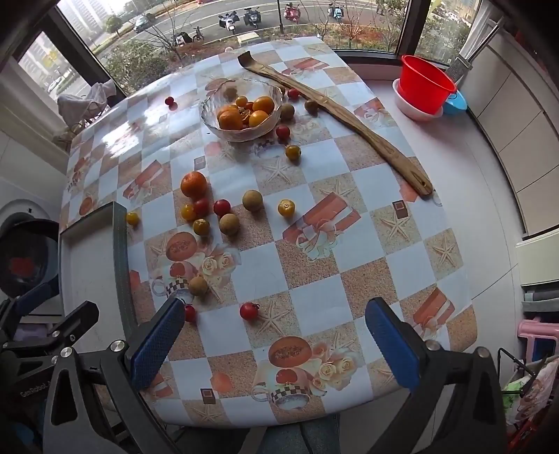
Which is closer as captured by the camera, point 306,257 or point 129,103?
point 306,257

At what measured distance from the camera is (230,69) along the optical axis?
362 millimetres

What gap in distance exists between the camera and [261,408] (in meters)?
0.22

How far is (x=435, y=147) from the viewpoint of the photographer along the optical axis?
0.84 m

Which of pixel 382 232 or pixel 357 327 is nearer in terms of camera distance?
pixel 357 327

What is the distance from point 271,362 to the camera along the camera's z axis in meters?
0.24

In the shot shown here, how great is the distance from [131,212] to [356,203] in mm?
340

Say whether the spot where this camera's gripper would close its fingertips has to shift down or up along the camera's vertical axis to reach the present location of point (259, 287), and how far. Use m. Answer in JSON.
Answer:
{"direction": "down", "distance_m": 0.024}

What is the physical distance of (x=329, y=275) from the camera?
0.26m

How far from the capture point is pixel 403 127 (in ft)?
2.91

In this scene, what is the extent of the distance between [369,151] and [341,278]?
0.636 feet

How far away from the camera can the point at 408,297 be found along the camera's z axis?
0.762 ft

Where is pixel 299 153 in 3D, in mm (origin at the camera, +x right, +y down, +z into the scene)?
(36, -120, 286)

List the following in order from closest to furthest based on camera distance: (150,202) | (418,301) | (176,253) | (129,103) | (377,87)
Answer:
(418,301)
(176,253)
(150,202)
(129,103)
(377,87)

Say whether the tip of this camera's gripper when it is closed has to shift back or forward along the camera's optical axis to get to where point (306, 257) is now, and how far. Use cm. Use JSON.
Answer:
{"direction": "forward", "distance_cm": 13.3}

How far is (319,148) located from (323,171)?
4.2cm

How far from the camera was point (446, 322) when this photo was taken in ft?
0.69

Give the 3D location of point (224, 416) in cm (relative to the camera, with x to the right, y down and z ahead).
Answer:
(-7.0, 24.8, 21.7)

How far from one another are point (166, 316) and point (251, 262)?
0.595 ft

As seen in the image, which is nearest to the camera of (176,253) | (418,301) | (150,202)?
(418,301)

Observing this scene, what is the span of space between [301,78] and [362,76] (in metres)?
1.08

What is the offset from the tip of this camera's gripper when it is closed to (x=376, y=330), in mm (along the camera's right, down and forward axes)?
(50, 10, -38)

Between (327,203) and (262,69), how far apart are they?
0.32 m

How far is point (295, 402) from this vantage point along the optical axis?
214mm

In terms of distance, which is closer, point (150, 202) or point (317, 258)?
point (317, 258)

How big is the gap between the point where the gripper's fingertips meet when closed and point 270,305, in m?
0.13

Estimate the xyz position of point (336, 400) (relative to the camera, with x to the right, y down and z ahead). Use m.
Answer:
(0.079, 0.206, 0.208)
